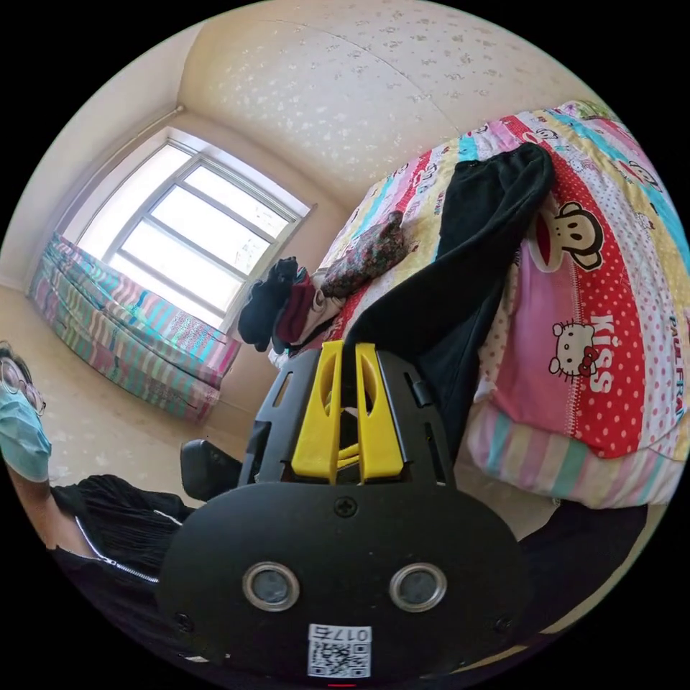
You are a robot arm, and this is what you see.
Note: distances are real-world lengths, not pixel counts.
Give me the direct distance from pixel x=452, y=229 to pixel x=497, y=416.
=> Estimated: 53.6 centimeters.
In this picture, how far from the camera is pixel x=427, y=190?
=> The depth is 75.4 centimeters.
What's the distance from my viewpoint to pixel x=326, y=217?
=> About 196.0 centimeters from the camera.
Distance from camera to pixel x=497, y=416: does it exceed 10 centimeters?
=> yep
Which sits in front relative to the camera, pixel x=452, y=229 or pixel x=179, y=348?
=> The closer one is pixel x=452, y=229.
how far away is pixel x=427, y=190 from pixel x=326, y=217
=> Best guess: 152.5 centimeters.
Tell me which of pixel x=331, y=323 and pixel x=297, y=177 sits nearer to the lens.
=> That's pixel x=331, y=323.
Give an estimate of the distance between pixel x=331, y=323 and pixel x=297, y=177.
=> Looks like 209.5 centimeters.
